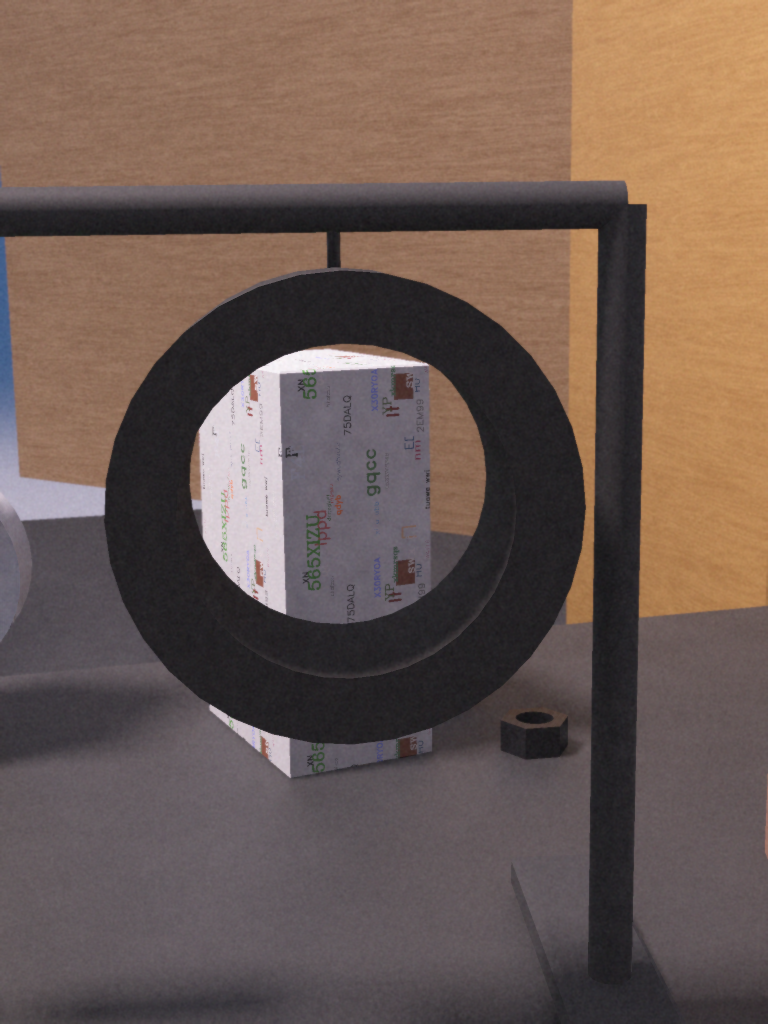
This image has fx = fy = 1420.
Q: Depth ordering question: the box at pixel column 322, row 508 in front of the point at column 174, row 581 relative to the camera?
A: nope
Q: What distance separates the nut at pixel column 534, row 733 from the camera? Roughly is fine. Reply in plain English.
A: 59 centimeters or so.
Q: How far is the box at pixel column 322, row 508 away from the point at column 398, row 531? Roughly is fine. Reply in plain English.
A: About 4 centimeters apart.
Q: In the actual world, the point at column 174, row 581 is how far from the nut at pixel column 534, row 733? Roughly is fine. Reply in plain English.
A: Straight line: 30 centimeters.
